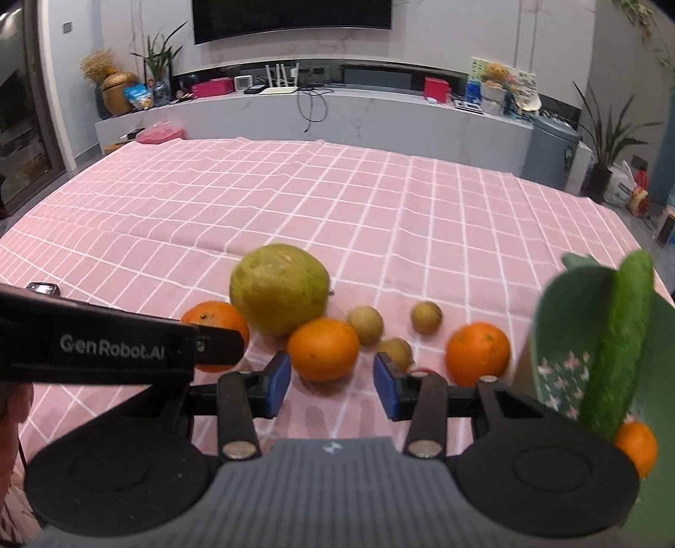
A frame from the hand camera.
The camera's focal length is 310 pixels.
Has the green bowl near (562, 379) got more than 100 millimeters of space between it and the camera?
Yep

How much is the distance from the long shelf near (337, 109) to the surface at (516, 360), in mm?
1581

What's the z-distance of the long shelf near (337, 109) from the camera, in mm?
1460

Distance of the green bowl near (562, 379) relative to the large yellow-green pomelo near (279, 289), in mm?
220

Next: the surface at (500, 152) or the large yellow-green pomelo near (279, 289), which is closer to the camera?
large yellow-green pomelo near (279, 289)

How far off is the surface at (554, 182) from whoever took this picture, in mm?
1171

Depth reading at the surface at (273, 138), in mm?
1641

